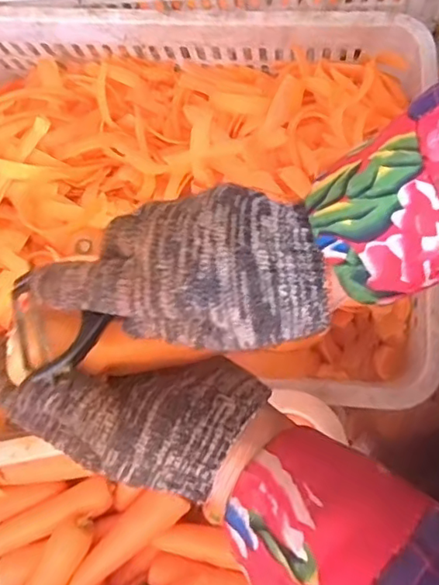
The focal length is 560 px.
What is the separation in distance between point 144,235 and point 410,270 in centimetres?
12.9

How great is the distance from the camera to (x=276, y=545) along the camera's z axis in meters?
0.271

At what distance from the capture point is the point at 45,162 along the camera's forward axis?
55.5cm

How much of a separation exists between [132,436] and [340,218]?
13.8 cm

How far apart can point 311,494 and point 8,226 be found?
0.396 meters

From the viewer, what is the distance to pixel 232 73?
57.9 cm

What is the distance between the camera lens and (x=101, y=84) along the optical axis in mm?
559

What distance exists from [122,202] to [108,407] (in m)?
0.291

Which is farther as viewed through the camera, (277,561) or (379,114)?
(379,114)

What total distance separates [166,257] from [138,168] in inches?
12.20

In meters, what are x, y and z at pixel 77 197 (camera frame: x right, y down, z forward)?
(-0.139, -0.097, 0.568)

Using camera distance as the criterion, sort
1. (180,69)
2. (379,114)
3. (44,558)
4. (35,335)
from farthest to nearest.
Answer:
1. (44,558)
2. (180,69)
3. (379,114)
4. (35,335)

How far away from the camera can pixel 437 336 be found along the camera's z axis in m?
0.444

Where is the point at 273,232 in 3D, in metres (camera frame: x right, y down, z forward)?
(0.027, -0.030, 0.273)

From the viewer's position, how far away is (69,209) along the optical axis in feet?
1.793

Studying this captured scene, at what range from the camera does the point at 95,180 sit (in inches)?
22.63

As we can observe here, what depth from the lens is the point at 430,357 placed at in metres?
0.444

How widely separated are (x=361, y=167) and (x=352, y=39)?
1.020 ft

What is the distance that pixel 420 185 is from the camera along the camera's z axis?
9.52 inches

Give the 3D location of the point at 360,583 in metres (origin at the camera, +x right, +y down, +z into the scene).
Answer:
(0.060, 0.117, 0.253)

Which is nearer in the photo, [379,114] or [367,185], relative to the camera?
[367,185]

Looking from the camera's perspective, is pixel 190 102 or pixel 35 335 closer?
pixel 35 335

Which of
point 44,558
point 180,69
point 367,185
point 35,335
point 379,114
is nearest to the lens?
point 367,185
